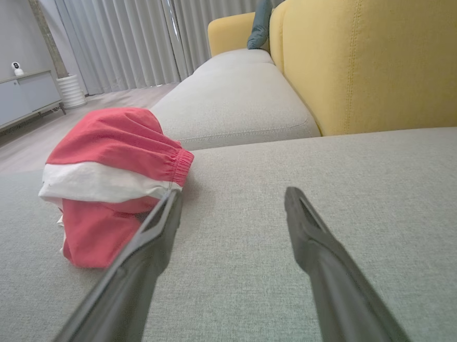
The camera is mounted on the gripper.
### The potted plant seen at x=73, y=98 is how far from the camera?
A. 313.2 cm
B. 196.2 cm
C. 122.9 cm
A. 313.2 cm

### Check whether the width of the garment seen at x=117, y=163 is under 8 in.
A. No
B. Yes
B. Yes

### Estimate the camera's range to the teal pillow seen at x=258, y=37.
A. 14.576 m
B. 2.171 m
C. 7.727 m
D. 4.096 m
B. 2.171 m

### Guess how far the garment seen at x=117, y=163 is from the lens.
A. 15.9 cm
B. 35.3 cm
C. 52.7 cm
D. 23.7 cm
D. 23.7 cm

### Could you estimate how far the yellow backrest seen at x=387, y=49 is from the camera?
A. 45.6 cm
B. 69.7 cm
A. 45.6 cm

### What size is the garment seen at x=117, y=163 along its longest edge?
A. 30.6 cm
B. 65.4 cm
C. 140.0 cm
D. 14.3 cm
D. 14.3 cm

